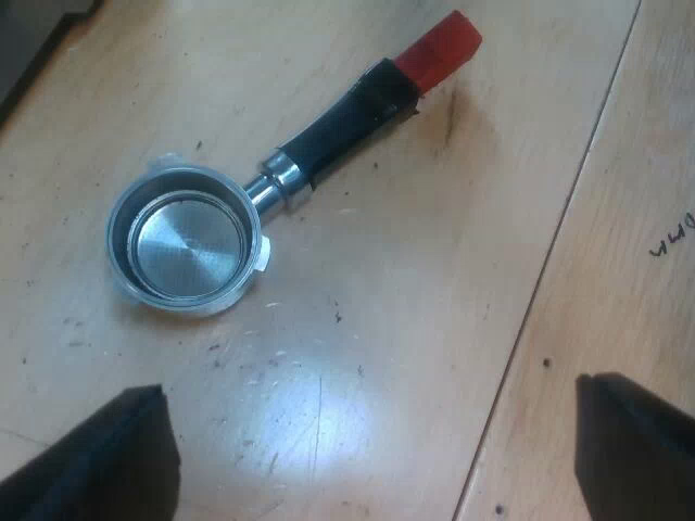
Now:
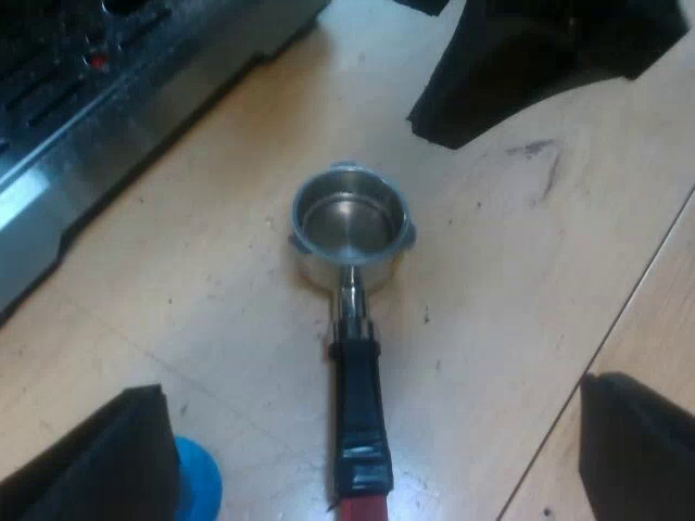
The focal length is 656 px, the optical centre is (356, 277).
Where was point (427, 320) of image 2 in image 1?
[339, 319]
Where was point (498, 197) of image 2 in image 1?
[396, 151]
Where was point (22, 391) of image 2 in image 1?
out of view
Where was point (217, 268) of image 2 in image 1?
[73, 305]
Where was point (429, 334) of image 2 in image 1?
[344, 334]
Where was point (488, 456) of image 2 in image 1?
[430, 461]
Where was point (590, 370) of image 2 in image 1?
[523, 338]
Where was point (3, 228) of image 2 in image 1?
out of view
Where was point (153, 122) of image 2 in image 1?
out of view
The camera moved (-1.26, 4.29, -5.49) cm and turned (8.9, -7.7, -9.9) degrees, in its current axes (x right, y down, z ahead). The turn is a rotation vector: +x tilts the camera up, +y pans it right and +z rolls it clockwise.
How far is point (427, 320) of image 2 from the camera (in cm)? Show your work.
Same point in image 1: (339, 319)
Lens distortion: small
Corrected for the turn = (339, 319) rotated by (-8.9, 7.7, 9.9) degrees = (412, 427)
Disparity in y = 427 - 320 = 107 px
Pixels from centre = 427 - 277 = 150 px
Depth = (focal length * move down - pixels from centre * move ahead) / disparity = (656 * 4.29 - 150 * (-5.49)) / 107 = (2814.24 - (-823.5)) / 107 = 3637.74 / 107 = 34.0 cm
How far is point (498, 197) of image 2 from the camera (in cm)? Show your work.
Same point in image 1: (396, 151)
Lens distortion: small
Corrected for the turn = (396, 151) rotated by (-8.9, 7.7, 9.9) degrees = (497, 269)
Disparity in y = 269 - 197 = 72 px
Pixels from centre = 269 - 277 = -8 px
Depth = (focal length * move down - pixels from centre * move ahead) / disparity = (656 * 4.29 - (-8) * (-5.49)) / 72 = (2814.24 - 43.92) / 72 = 2770.32 / 72 = 38.5 cm
